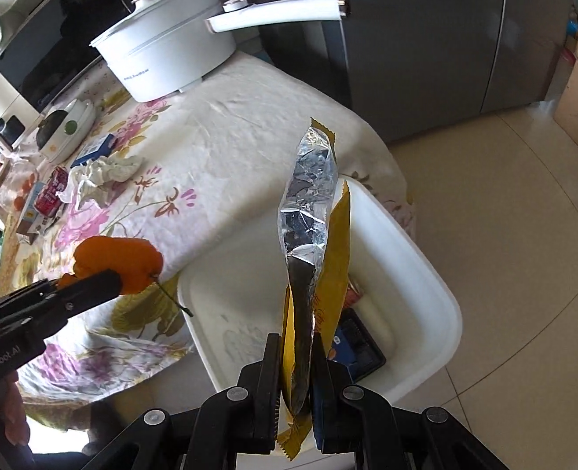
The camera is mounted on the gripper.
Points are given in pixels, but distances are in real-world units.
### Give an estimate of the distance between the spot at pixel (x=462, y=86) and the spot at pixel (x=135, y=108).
I get 0.685 m.

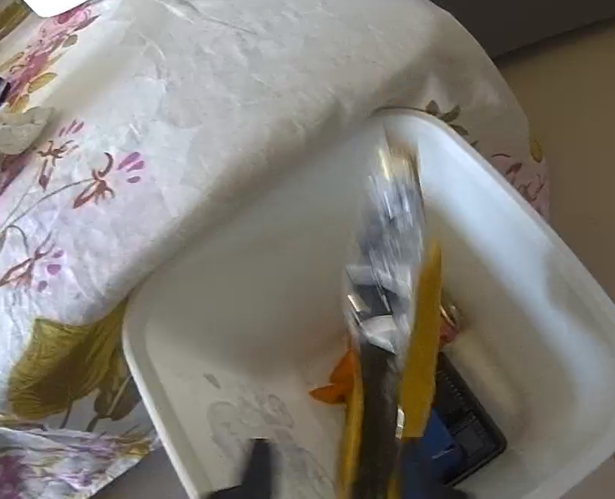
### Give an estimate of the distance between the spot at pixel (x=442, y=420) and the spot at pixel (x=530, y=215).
I get 0.225 m.

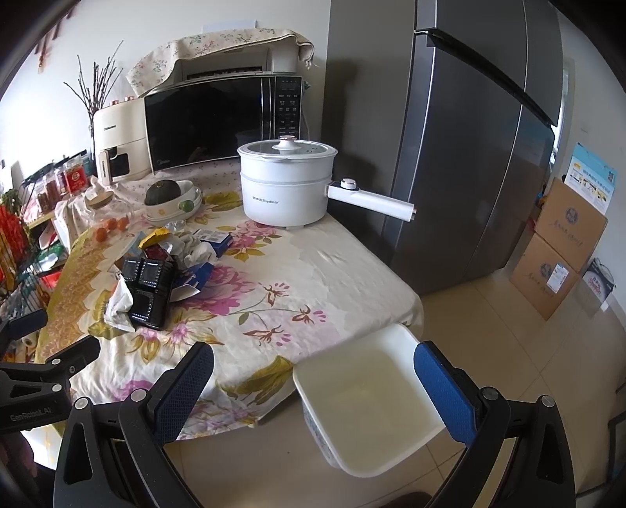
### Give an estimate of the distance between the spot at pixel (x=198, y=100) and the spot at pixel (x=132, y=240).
I get 0.401 m.

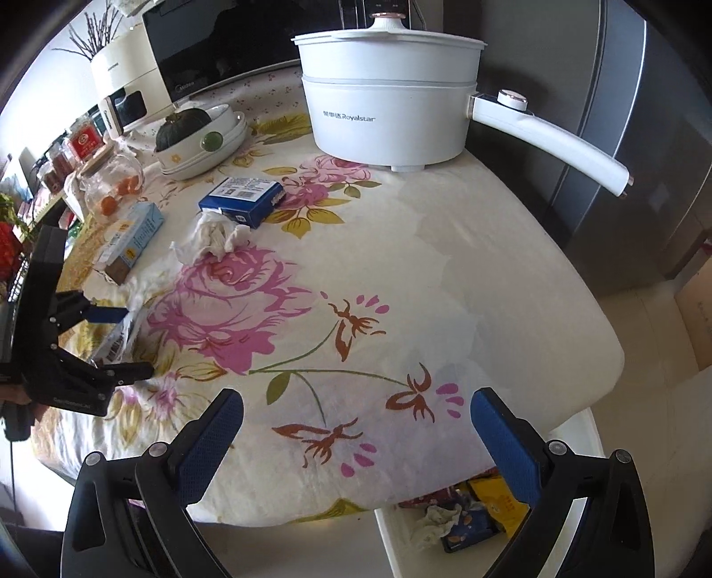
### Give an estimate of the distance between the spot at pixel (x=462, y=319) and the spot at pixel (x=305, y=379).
I get 0.121 m.

